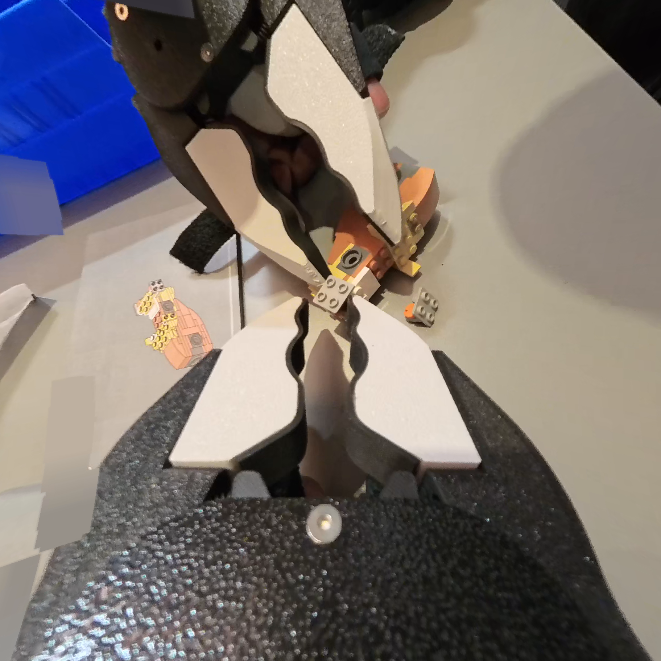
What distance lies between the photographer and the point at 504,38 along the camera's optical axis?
8.25 inches

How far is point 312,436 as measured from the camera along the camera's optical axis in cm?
15.2

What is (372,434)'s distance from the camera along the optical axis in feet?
0.224

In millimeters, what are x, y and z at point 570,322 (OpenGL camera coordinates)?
(118, 4, -144)

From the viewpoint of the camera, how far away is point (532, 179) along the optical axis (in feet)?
0.563

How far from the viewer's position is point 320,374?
0.162m

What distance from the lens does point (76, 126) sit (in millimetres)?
205

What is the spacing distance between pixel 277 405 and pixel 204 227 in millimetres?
146

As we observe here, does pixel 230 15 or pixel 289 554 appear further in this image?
pixel 230 15

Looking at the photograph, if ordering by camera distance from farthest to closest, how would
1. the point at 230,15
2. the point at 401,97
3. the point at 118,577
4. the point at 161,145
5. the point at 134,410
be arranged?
1. the point at 401,97
2. the point at 134,410
3. the point at 161,145
4. the point at 230,15
5. the point at 118,577

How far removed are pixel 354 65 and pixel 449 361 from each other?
111 millimetres

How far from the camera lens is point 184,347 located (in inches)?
7.16

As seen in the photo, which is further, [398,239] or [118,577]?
[398,239]

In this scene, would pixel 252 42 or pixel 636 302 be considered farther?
pixel 636 302

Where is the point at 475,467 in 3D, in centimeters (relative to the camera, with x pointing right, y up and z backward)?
(3.1, -2.9, -6.3)

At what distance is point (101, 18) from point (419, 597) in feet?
1.613

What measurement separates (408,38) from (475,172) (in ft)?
0.486

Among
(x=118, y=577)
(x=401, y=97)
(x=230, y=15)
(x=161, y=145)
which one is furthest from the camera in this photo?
(x=401, y=97)

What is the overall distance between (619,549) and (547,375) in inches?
2.71

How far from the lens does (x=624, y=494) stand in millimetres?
120

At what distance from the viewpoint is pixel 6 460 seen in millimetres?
184

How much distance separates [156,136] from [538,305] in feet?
0.670

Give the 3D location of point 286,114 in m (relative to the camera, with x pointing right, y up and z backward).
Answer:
(-0.018, 0.087, -0.117)
